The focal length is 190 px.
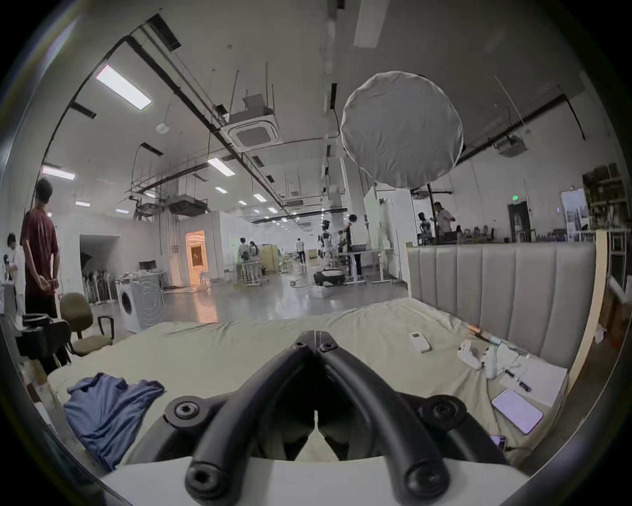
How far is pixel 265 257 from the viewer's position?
284.69 inches

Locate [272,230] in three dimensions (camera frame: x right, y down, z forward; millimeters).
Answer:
(-1849, -984, 7787)

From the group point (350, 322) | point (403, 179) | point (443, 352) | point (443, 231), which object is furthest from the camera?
point (443, 231)

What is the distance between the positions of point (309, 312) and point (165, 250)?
7077mm

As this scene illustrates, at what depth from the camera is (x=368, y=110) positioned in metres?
0.929

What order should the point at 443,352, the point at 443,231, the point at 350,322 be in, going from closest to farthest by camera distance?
the point at 443,352
the point at 350,322
the point at 443,231

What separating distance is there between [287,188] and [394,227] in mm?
6054

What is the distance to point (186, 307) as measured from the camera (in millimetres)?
3489

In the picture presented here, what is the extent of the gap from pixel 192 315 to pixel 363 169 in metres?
3.584

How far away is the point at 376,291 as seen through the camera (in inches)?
129.58

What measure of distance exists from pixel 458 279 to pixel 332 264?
383.5 cm

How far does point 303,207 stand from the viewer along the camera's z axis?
814.4 cm

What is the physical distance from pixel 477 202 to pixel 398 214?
6.420m

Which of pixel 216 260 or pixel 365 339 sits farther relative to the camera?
pixel 216 260

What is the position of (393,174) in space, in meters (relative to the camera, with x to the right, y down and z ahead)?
(0.560, -0.571, 1.208)

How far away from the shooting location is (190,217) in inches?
269.75

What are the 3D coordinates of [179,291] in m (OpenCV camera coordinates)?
(-4.935, 1.379, 5.502)

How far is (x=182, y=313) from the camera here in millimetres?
3023

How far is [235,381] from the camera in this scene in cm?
50.7

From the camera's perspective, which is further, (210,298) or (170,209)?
(170,209)

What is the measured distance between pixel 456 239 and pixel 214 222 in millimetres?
8159

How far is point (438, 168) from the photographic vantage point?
99.6 cm

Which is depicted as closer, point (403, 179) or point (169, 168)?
point (403, 179)
